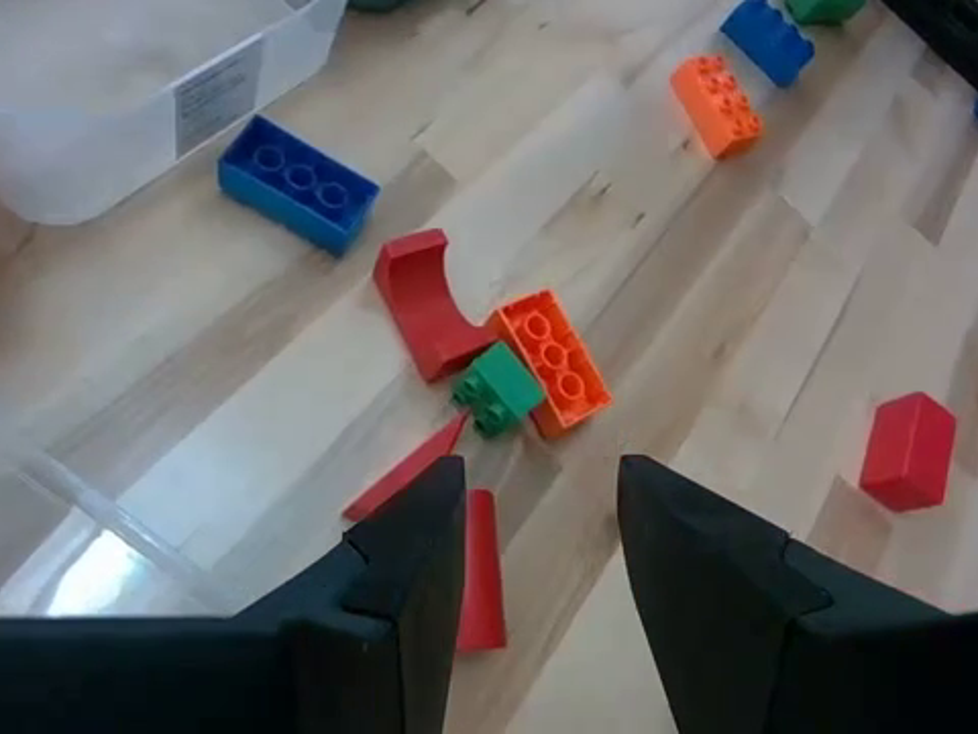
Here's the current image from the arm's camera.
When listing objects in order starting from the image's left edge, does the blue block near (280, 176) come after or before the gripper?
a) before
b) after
a) before

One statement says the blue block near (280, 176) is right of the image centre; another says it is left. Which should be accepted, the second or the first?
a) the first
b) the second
b) the second

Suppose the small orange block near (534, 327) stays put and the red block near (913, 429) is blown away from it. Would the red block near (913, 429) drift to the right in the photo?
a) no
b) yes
b) yes

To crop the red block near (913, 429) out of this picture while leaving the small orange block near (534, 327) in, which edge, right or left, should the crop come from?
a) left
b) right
b) right

